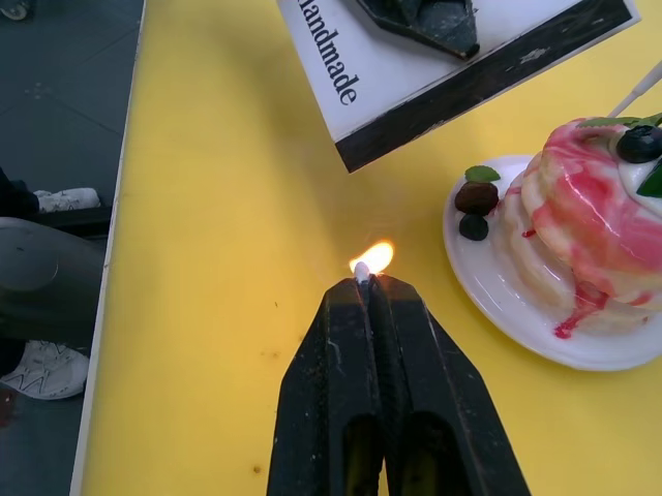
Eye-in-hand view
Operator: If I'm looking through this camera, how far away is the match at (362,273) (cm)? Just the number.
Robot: 10.3
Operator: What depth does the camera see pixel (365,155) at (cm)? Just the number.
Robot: 12.6
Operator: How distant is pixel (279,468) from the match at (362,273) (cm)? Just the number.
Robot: 5.6
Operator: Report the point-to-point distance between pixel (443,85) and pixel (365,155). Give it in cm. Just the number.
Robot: 3.0
